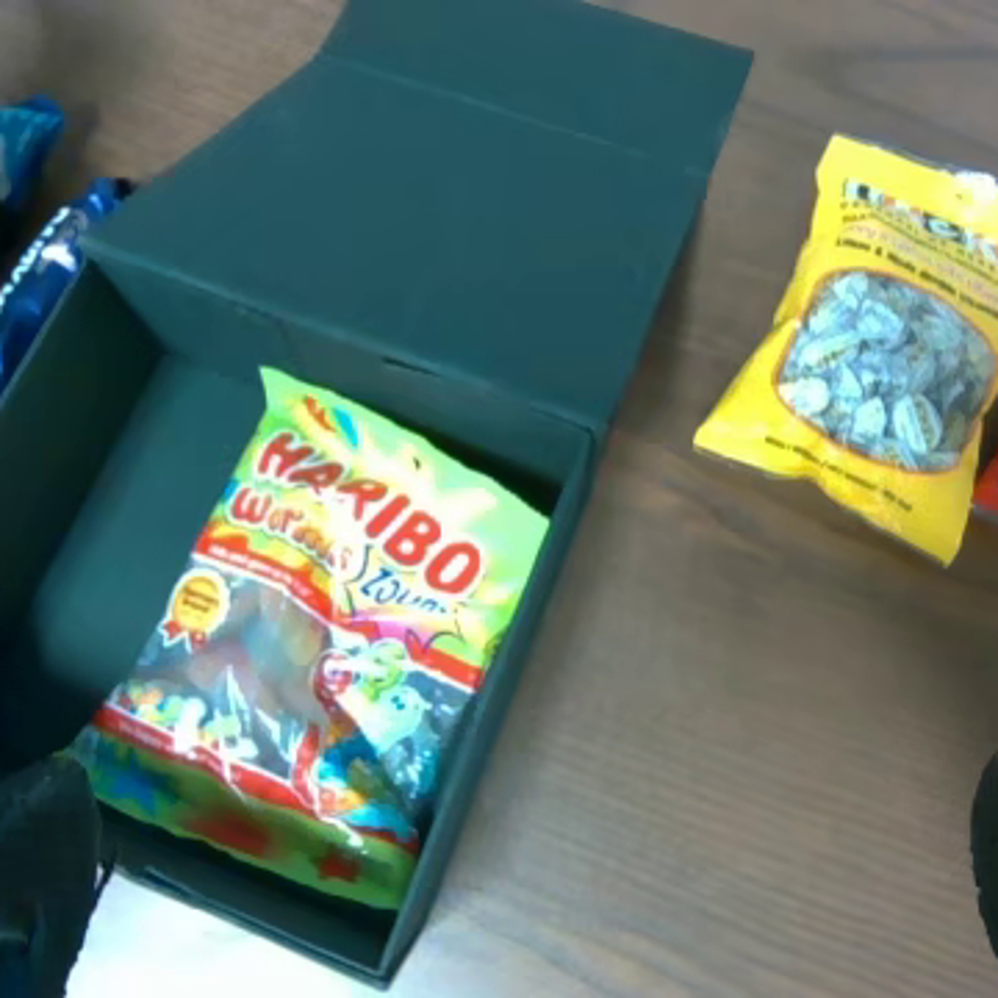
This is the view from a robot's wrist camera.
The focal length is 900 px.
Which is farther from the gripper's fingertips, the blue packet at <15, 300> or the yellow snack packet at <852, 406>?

blue packet

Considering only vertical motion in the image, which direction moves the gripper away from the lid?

down

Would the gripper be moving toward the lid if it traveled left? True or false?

True

